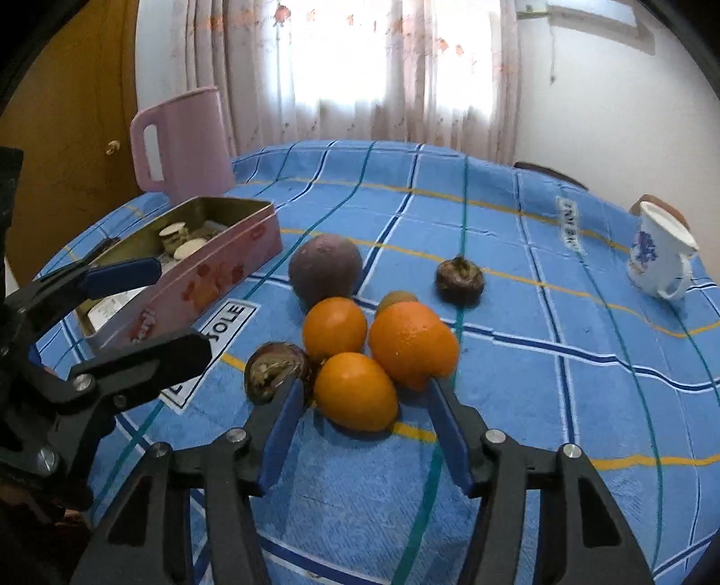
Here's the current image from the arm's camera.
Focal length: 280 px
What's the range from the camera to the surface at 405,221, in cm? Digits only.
29.3

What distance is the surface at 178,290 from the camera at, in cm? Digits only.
16.4

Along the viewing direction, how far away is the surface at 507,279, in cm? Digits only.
21.4

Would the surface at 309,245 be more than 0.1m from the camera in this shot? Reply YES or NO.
YES.

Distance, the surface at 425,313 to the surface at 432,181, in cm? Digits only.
29.6

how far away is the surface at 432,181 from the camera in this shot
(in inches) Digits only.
13.9

